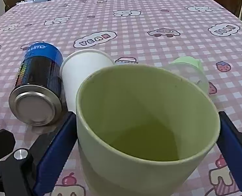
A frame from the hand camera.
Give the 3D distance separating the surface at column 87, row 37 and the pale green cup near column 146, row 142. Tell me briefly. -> approx 33.3 centimeters
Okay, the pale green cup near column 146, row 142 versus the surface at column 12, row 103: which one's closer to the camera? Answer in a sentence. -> It's the pale green cup near column 146, row 142.
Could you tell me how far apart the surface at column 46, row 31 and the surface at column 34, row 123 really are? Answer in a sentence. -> It's about 33.5 centimeters.
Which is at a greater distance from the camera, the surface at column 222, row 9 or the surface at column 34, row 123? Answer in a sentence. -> The farther one is the surface at column 222, row 9.
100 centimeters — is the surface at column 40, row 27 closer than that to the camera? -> Yes.
